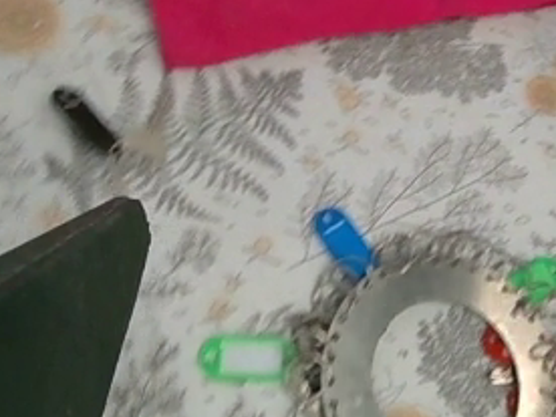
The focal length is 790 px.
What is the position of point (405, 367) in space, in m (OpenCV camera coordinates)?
(0.070, 0.085, 0.428)

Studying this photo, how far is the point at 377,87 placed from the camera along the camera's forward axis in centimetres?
48.6

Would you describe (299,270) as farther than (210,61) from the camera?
No

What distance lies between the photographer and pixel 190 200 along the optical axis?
0.437 metres

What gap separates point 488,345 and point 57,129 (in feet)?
0.867

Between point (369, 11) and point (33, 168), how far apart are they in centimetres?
21.9

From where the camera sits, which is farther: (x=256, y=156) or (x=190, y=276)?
(x=256, y=156)

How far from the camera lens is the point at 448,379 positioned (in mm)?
430

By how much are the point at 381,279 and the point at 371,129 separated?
0.094 m

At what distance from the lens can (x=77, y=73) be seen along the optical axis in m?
0.451

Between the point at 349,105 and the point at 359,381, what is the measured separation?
0.164m

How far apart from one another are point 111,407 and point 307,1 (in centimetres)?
25.5

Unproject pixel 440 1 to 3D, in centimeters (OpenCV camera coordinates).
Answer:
(10.7, -13.7, 50.0)

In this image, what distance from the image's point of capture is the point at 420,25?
50.8cm

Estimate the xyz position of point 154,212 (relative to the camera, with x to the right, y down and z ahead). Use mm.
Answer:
(-64, 1, 432)

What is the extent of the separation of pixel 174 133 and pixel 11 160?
84 millimetres

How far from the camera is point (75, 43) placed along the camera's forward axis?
0.457 metres

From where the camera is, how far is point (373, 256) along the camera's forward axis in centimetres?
44.6

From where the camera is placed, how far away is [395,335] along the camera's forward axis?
43.4 cm

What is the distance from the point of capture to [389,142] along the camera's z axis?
47.5 cm
